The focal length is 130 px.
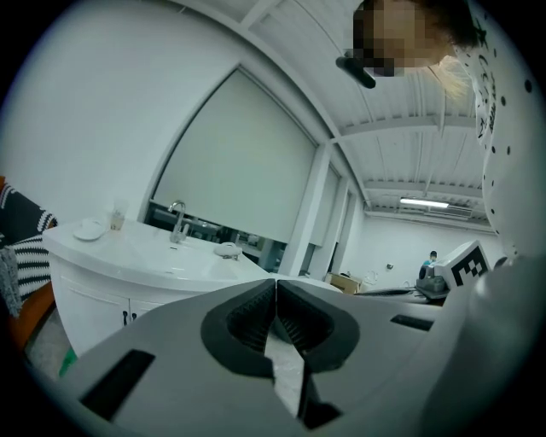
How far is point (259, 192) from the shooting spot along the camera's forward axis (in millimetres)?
1319

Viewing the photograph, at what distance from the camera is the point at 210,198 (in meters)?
1.005

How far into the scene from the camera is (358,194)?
10.370 ft

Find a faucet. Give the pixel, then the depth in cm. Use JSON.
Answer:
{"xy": [177, 224], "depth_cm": 66.2}

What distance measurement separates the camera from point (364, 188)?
284.6 centimetres

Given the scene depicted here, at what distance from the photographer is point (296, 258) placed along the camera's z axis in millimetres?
1635

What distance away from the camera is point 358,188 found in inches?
119.32

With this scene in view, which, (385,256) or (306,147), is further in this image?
(385,256)

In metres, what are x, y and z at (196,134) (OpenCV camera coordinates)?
(-0.625, -0.675, 0.834)

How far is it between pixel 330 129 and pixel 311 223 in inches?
56.84

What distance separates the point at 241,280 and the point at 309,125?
201.9cm

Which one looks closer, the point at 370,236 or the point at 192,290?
the point at 192,290

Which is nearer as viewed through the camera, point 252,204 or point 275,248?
point 252,204

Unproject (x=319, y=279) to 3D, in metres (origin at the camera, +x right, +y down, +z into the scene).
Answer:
(0.885, 1.208, 2.319)

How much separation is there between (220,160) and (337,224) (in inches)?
91.30

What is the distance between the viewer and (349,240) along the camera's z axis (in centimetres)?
302.2

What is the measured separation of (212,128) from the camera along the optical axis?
901 mm

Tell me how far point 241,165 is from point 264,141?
15.63 inches
